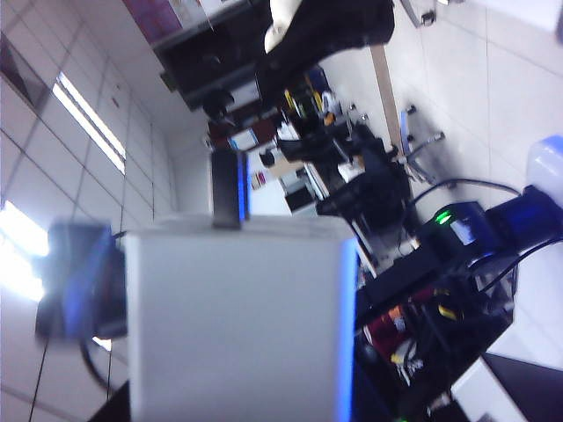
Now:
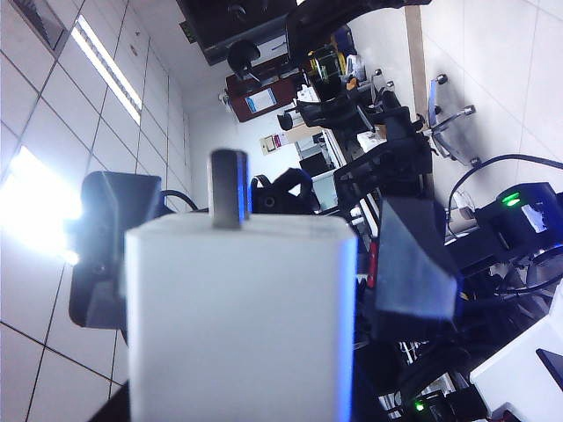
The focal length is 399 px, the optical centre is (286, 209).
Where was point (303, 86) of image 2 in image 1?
[283, 125]
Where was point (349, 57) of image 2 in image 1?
[324, 95]
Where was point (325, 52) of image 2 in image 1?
[301, 91]
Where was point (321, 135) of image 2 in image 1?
[304, 170]
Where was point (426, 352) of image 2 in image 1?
[421, 377]
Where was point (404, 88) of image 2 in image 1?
[377, 120]
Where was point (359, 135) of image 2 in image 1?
[339, 167]
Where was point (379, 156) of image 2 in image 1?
[358, 186]
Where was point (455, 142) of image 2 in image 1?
[430, 168]
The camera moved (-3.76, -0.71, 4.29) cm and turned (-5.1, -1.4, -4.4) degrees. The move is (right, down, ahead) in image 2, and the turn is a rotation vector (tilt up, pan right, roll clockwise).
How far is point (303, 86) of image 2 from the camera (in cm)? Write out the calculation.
Same point in image 1: (283, 125)
Lens distortion: small
With the camera's turn undone = (283, 125) rotated by (5.1, 1.4, 4.4) degrees = (301, 87)
Shift in x = 301 - 303 = -2 px, too small to triangulate
Depth ~ 526.7 cm
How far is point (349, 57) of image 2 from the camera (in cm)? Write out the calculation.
Same point in image 1: (324, 95)
Lens distortion: small
With the camera's turn undone = (324, 95) rotated by (5.1, 1.4, 4.4) degrees = (345, 59)
Shift in x = 345 - 349 = -4 px, too small to triangulate
Depth ~ 485.7 cm
